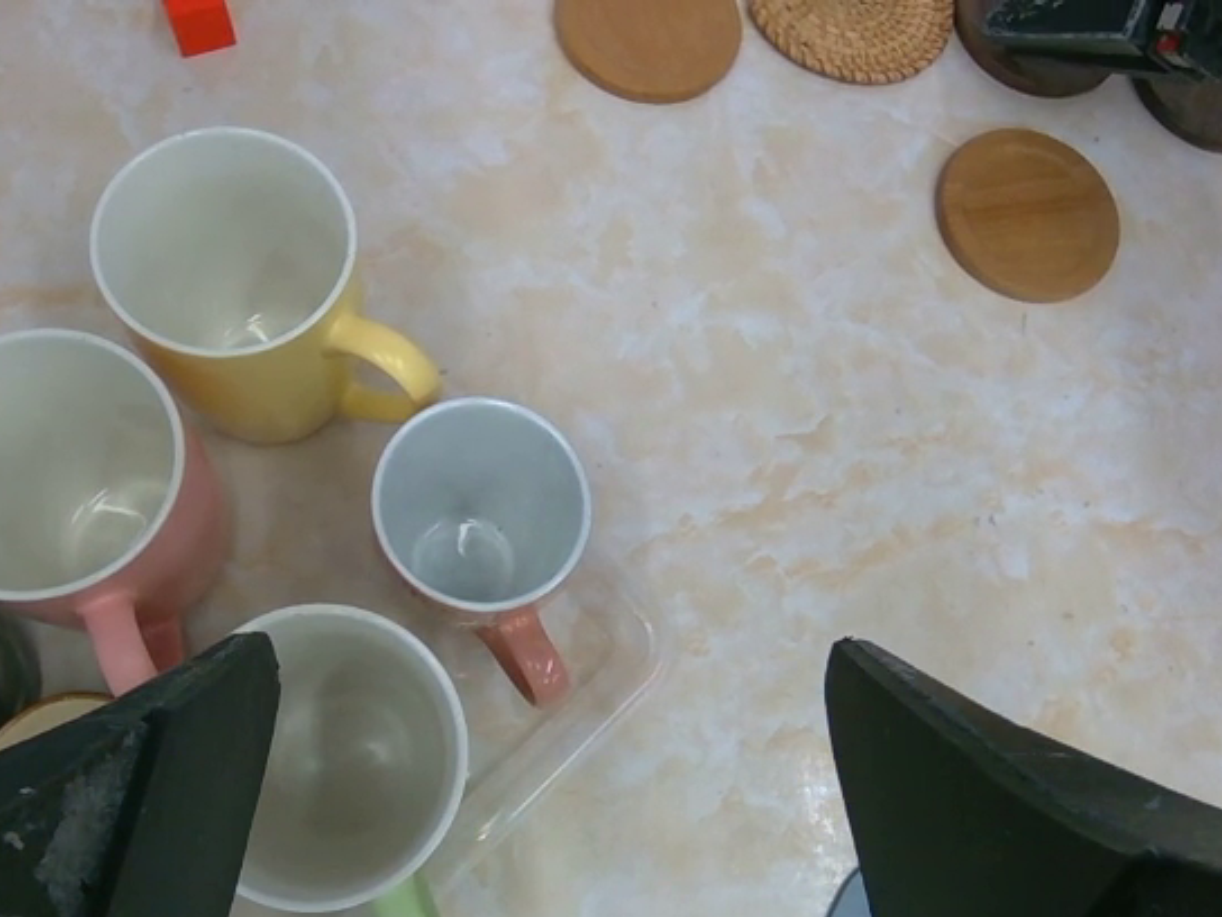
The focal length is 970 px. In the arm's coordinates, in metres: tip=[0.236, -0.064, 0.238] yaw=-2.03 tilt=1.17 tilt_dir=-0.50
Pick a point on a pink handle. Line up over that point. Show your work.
Pink handle: at (511, 634)
Where the gripper would land: (478, 770)
Offset right in the image ≈ 0.007 m
Offset up in the image ≈ 0.037 m
Image right, in the arm's axes = (cos(yaw), sin(yaw)) = (cos(-2.03), sin(-2.03)) = (-0.443, -0.896)
Image up, in the arm's axes = (-sin(yaw), cos(yaw)) = (0.896, -0.443)
Move = offset right × image right + offset up × image up = 0.007 × (-0.443, -0.896) + 0.037 × (0.896, -0.443) = (0.030, -0.023) m
Goal = tip + move = (0.236, -0.064) + (0.030, -0.023) = (0.266, -0.087) m
Distance to move = √(0.030² + (-0.023)²) = 0.038 m
Already lined up (within 0.02 m)? 0.038 ≥ 0.02, so no
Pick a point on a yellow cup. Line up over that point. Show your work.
Yellow cup: at (228, 275)
Where the gripper would land: (478, 770)
Offset right in the image ≈ -0.103 m
Offset up in the image ≈ 0.186 m
Image right, in the arm's axes = (cos(yaw), sin(yaw)) = (cos(-2.03), sin(-2.03)) = (-0.443, -0.896)
Image up, in the arm's axes = (-sin(yaw), cos(yaw)) = (0.896, -0.443)
Move = offset right × image right + offset up × image up = -0.103 × (-0.443, -0.896) + 0.186 × (0.896, -0.443) = (0.212, 0.010) m
Goal = tip + move = (0.236, -0.064) + (0.212, 0.010) = (0.448, -0.054) m
Distance to move = √(0.212² + 0.010²) = 0.212 m
Already lined up (within 0.02 m)? 0.212 ≥ 0.02, so no
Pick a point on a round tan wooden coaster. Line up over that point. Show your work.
Round tan wooden coaster: at (1027, 207)
Where the gripper would land: (478, 770)
Offset right in the image ≈ 0.253 m
Offset up in the image ≈ 0.260 m
Image right, in the arm's axes = (cos(yaw), sin(yaw)) = (cos(-2.03), sin(-2.03)) = (-0.443, -0.896)
Image up, in the arm's axes = (-sin(yaw), cos(yaw)) = (0.896, -0.443)
Move = offset right × image right + offset up × image up = 0.253 × (-0.443, -0.896) + 0.260 × (0.896, -0.443) = (0.121, -0.342) m
Goal = tip + move = (0.236, -0.064) + (0.121, -0.342) = (0.357, -0.406) m
Distance to move = √(0.121² + (-0.342)²) = 0.363 m
Already lined up (within 0.02 m)? 0.363 ≥ 0.02, so no
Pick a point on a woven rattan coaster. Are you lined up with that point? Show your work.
Woven rattan coaster: at (834, 50)
Where the gripper would land: (478, 770)
Offset right in the image ≈ 0.163 m
Offset up in the image ≈ 0.340 m
Image right, in the arm's axes = (cos(yaw), sin(yaw)) = (cos(-2.03), sin(-2.03)) = (-0.443, -0.896)
Image up, in the arm's axes = (-sin(yaw), cos(yaw)) = (0.896, -0.443)
Move = offset right × image right + offset up × image up = 0.163 × (-0.443, -0.896) + 0.340 × (0.896, -0.443) = (0.232, -0.297) m
Goal = tip + move = (0.236, -0.064) + (0.232, -0.297) = (0.468, -0.361) m
Distance to move = √(0.232² + (-0.297)²) = 0.377 m
Lined up (within 0.02 m)? 0.377 ≥ 0.02, so no
